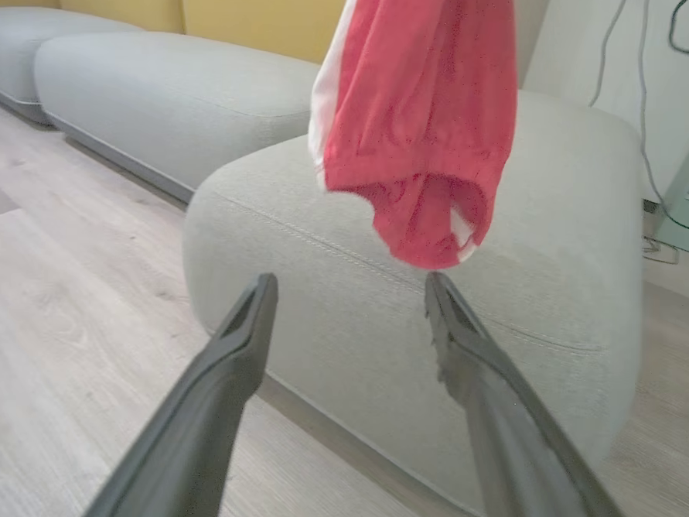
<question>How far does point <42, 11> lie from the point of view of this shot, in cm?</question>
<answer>Around 166.5 cm.</answer>
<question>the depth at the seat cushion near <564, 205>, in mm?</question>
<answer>Estimated at 456 mm.</answer>
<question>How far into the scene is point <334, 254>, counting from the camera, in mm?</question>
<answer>Roughly 405 mm.</answer>
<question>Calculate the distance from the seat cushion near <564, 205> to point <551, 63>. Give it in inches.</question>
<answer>They're about 43.8 in apart.</answer>
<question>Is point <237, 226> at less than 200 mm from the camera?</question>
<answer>no</answer>
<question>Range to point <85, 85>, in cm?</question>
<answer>I'd estimate 108.9 cm.</answer>
